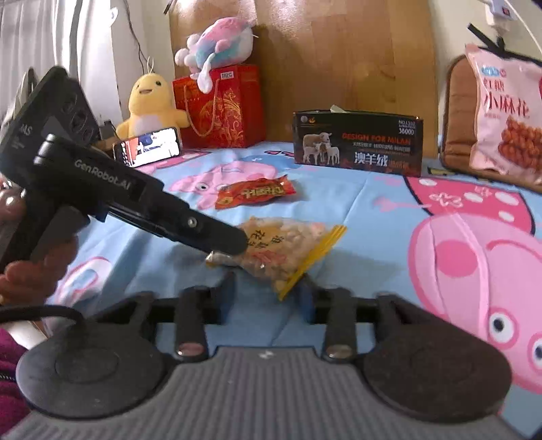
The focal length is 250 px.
Q: Compare the depth of the point at (184, 104) and the point at (91, 297); which is closer to the camera? Reply in plain English.
A: That's the point at (91, 297).
Q: Need the farther of the point at (243, 356) and the point at (196, 232) from the camera. Reply in plain English.
A: The farther one is the point at (196, 232).
Q: Distance of the point at (400, 206) from the lens? Roughly is fine. Reply in plain English.
A: The depth is 23cm.
Q: Which is the more faraway one, the point at (153, 125) or the point at (339, 136)? Reply in plain English.
A: The point at (153, 125) is further.
Q: Calculate the distance from the point at (400, 206) to the point at (196, 232). Roughly is fine. Reply in plain English.
A: Straight line: 20cm.
